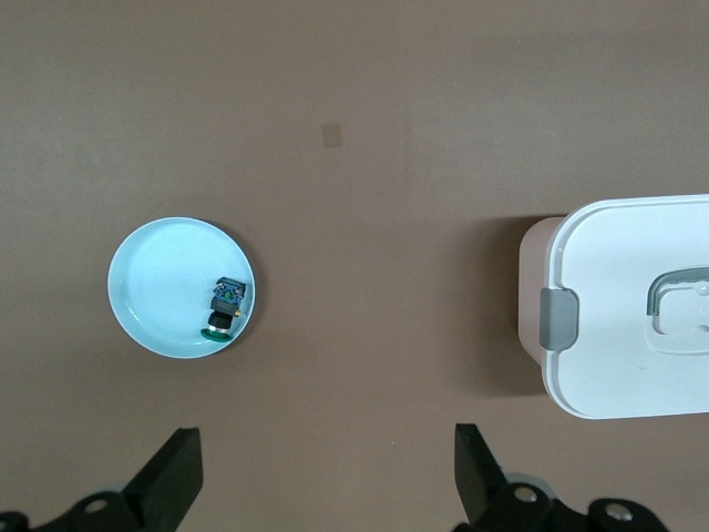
Q: I'm curious how wide the pale blue plate at pixel <166, 268> is.
A: Around 184 mm
